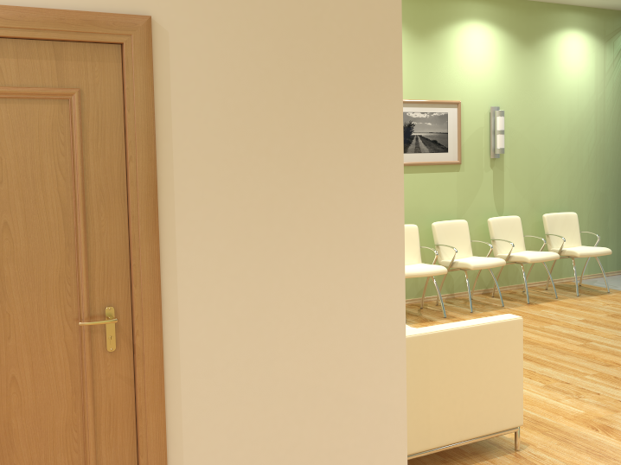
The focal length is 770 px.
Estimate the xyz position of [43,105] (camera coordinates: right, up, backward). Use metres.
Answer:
(-0.86, 0.41, -2.52)

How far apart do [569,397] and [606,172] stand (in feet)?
17.0

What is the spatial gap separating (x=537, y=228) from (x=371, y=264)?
6348mm

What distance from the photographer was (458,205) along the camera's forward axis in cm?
841

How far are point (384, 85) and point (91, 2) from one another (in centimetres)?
116

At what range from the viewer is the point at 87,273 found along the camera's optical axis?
262 cm

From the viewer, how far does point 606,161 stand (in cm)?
942

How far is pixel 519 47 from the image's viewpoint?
28.3 feet

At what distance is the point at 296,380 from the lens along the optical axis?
9.88 ft

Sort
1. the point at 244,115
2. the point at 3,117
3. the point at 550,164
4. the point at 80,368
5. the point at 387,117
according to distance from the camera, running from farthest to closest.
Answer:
the point at 550,164, the point at 387,117, the point at 244,115, the point at 80,368, the point at 3,117

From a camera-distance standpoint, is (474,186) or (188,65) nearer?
(188,65)

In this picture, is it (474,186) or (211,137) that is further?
(474,186)

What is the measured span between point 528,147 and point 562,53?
4.06 ft

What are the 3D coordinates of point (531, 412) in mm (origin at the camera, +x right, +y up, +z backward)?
(1380, -1125, -4756)

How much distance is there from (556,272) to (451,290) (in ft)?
5.25

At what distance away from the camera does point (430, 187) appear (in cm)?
822

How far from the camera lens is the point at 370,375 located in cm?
317

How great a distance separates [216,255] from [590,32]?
7757mm

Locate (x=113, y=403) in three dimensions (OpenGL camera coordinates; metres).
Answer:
(-0.67, -0.59, -2.71)

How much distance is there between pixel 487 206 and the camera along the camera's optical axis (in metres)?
8.60

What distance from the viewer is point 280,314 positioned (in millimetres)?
2956

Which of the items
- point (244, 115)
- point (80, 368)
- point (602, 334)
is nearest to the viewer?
point (80, 368)

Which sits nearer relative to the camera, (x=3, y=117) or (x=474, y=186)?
(x=3, y=117)
